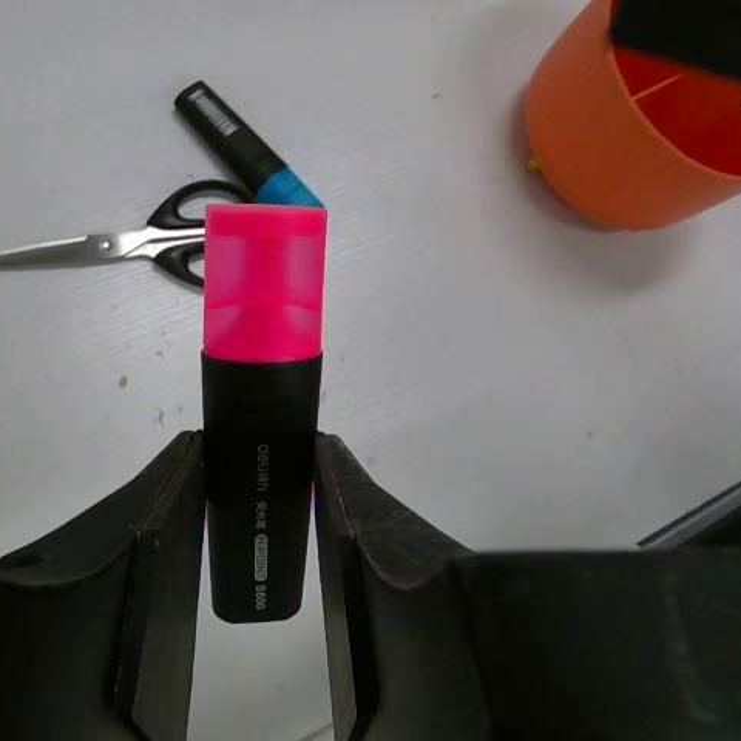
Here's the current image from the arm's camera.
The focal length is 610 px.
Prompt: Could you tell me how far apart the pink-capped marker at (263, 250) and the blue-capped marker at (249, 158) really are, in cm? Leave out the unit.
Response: 24.4

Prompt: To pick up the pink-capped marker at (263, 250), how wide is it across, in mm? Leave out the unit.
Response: 25

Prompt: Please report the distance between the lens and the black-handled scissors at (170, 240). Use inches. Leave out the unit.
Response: 13.1

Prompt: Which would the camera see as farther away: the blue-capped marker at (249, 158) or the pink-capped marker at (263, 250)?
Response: blue-capped marker

